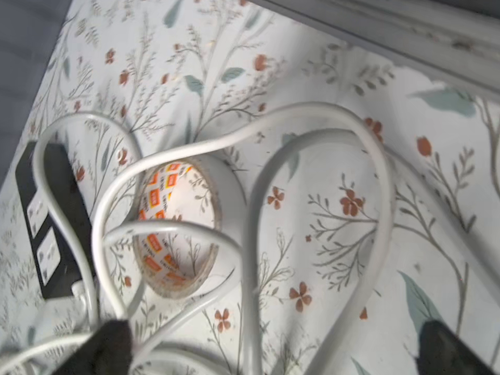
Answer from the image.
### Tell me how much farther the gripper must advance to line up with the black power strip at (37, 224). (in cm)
20 centimetres

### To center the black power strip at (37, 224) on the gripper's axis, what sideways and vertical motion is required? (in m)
0.23 metres left, 0.13 metres down

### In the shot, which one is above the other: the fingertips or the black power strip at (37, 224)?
the black power strip at (37, 224)

